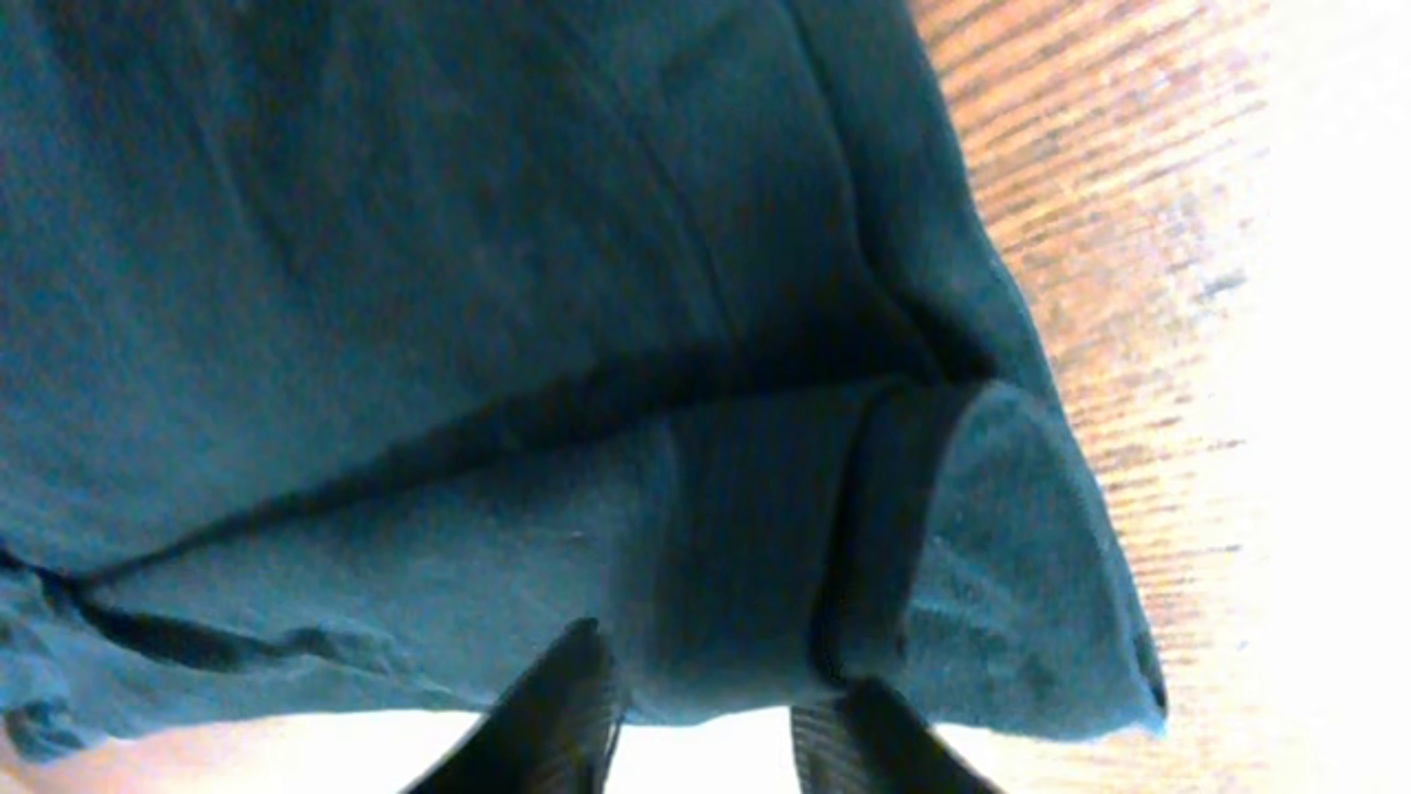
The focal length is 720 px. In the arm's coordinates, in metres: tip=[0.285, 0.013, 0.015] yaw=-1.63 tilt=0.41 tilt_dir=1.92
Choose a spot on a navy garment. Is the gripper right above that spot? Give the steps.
Navy garment: pixel (521, 340)
Going straight down, the gripper lands at: (757, 534)
Error right in the image ≈ -0.039 m
Error up in the image ≈ 0.028 m
Image right, in the arm's axes = (cos(yaw), sin(yaw)) = (cos(-1.63), sin(-1.63)) = (-0.059, -0.998)
Image up, in the arm's axes = (-sin(yaw), cos(yaw)) = (0.998, -0.059)
Move = error right × image right + error up × image up = -0.039 × (-0.059, -0.998) + 0.028 × (0.998, -0.059) = (0.030, 0.037) m
Target = tip + move = (0.285, 0.013) + (0.030, 0.037) = (0.315, 0.050) m
Distance to move = √(0.030² + 0.037²) = 0.048 m
Lined up (within 0.02 m)? 0.048 ≥ 0.02, so no
